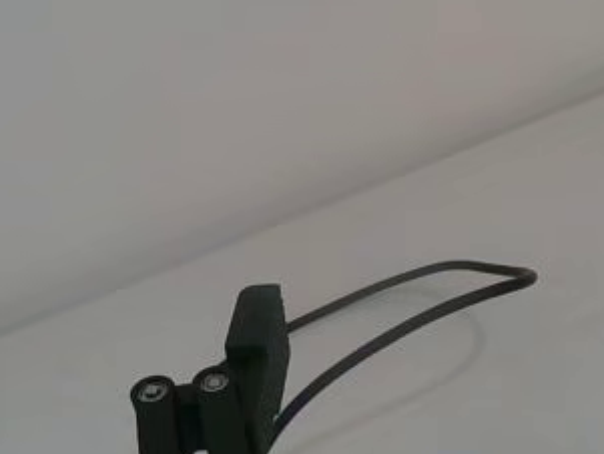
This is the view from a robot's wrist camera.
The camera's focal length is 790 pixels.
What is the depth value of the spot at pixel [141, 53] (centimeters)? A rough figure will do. 51 cm
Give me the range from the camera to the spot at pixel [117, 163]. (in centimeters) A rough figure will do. 52 cm
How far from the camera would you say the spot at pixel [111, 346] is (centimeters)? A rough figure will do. 56 cm
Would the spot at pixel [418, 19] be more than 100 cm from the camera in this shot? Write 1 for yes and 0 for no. 0
